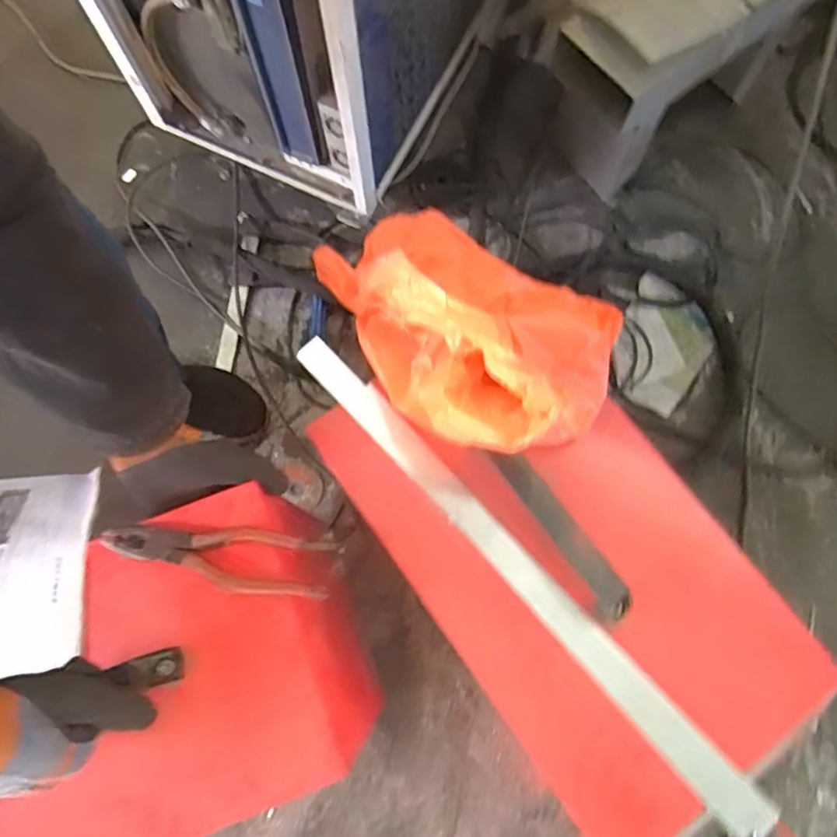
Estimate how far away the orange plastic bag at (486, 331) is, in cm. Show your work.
Endpoints: (311, 257), (599, 412)
True span ≈ 27.5 cm
Span in the image = √((599 − 311)² + (412 − 257)²) = 327 px
Focal length ≈ 600 px
Distance = focal length × true span / span in the image = 600 × 27.5 / 327 = 50.5 cm
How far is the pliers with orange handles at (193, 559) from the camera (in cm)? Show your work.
Endpoints: (98, 535), (339, 551)
True span ≈ 20.5 cm
Span in the image = √((339 − 98)² + (551 − 535)²) = 242 px
Distance = focal length × true span / span in the image = 600 × 20.5 / 242 = 50.8 cm
